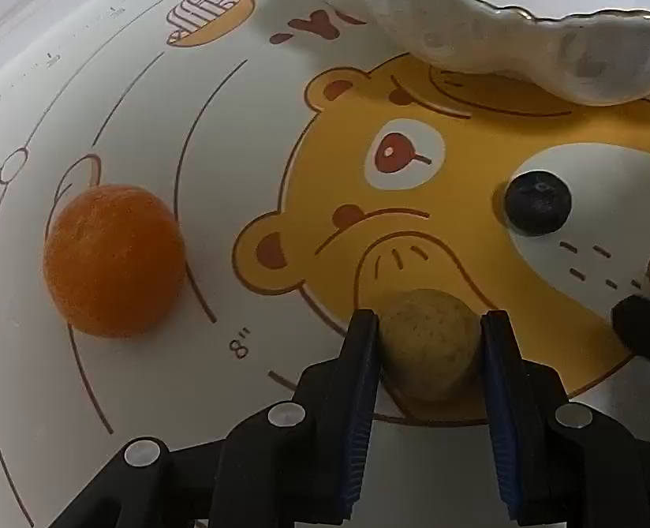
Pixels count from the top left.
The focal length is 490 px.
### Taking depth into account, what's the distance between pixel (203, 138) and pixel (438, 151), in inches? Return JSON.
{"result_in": 3.6}

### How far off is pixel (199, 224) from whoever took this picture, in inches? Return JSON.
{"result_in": 6.5}

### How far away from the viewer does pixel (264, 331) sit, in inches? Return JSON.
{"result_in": 5.6}

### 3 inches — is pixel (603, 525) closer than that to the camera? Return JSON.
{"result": true}

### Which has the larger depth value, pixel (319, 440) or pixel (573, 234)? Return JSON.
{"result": "pixel (573, 234)"}

